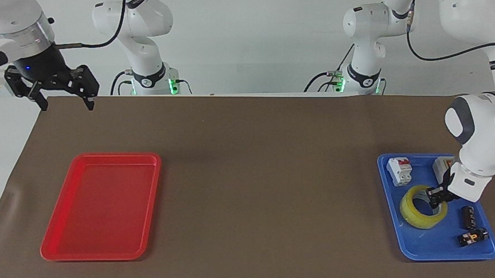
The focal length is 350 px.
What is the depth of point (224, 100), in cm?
123.8
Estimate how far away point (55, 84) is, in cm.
62.8
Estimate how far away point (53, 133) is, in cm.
113.2
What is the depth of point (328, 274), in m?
0.88
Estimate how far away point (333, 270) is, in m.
0.88
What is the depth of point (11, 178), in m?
1.02
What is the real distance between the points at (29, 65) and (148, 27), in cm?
59.9
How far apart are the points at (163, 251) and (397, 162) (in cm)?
69.9
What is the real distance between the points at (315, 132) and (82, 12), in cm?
125.2
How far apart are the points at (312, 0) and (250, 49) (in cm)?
39.8
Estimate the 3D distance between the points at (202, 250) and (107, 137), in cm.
51.3
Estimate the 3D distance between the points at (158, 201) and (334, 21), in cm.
125.3
